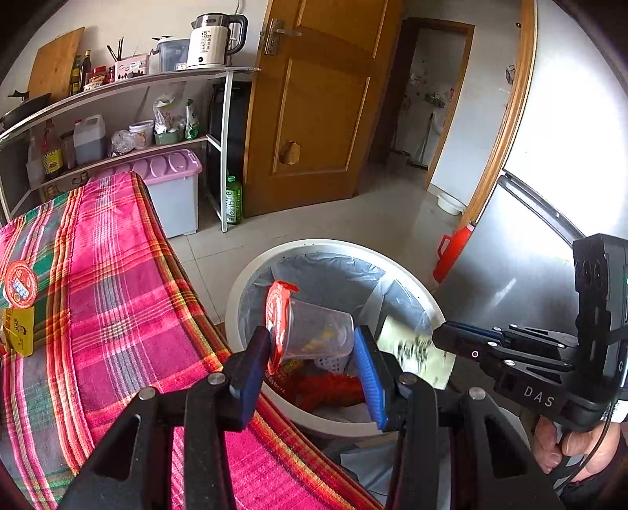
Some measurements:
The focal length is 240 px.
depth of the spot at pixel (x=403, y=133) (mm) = 2591
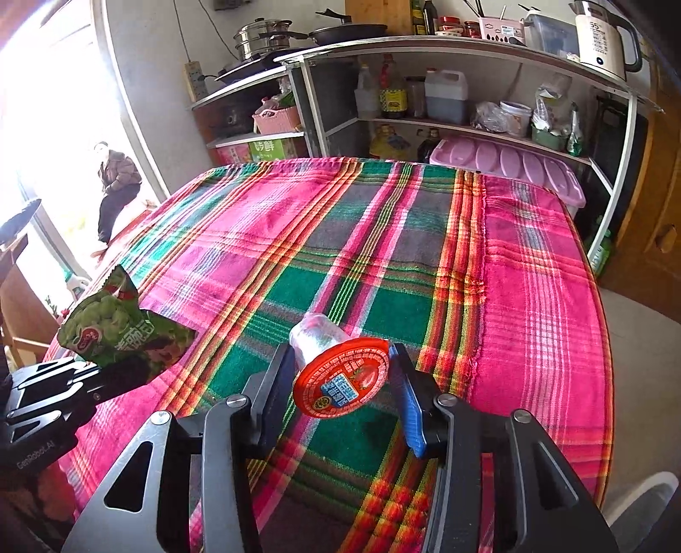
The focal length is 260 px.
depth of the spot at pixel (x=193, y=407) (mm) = 132
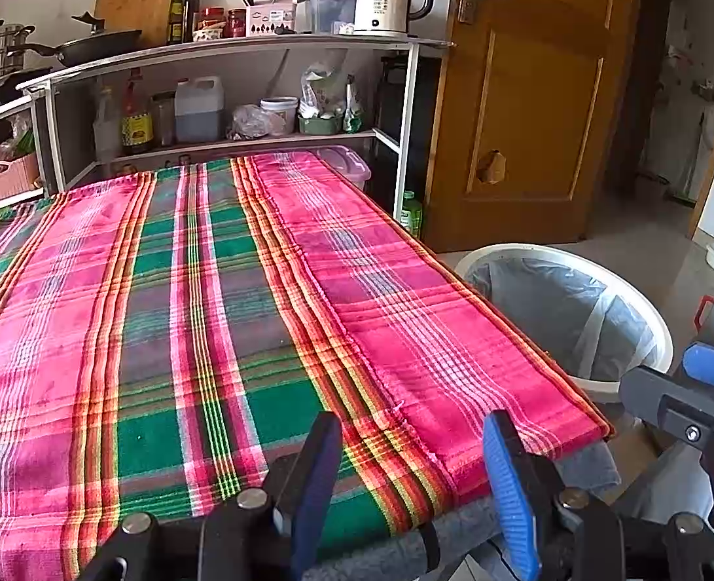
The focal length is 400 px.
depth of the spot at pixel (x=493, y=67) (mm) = 1067
